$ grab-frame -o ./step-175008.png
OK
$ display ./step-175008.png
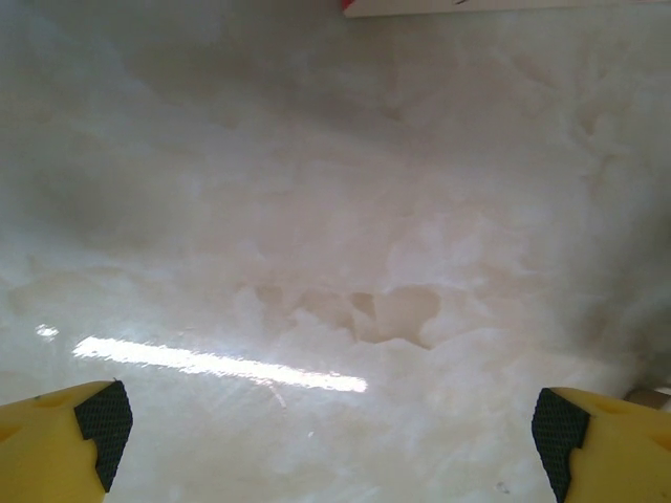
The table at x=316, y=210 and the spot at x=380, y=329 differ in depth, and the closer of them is the table at x=316, y=210.
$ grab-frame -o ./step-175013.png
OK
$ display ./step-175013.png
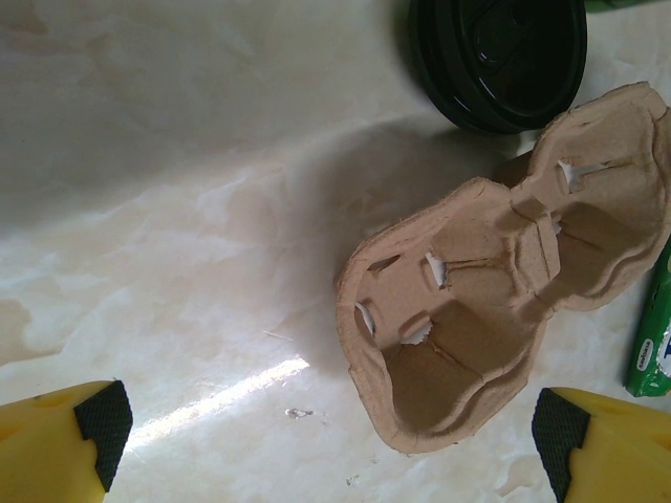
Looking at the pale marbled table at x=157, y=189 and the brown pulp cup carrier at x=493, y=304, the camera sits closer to the pale marbled table.
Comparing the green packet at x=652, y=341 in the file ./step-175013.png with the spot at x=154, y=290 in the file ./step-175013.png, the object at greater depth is the green packet at x=652, y=341 in the file ./step-175013.png.
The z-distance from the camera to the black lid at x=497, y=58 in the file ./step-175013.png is 19.0 cm.
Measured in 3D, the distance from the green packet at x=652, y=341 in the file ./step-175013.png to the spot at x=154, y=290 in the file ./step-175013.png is 33.1 cm.
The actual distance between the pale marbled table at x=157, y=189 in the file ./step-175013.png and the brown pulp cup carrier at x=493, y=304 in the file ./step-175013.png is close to 16.2 cm.
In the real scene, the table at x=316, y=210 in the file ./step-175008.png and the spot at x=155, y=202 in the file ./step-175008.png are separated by 5.2 cm, point to point.
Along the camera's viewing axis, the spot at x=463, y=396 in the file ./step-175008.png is 18.9 cm out.
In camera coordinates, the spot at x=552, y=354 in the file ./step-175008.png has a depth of 19.8 cm.
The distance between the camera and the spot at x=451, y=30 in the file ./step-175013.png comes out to 15.7 cm.
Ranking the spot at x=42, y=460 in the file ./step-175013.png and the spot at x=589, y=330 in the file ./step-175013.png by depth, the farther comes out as the spot at x=589, y=330 in the file ./step-175013.png.
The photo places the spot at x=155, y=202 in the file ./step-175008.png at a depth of 12.8 cm.
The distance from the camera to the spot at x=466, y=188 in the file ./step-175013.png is 16.1 cm.
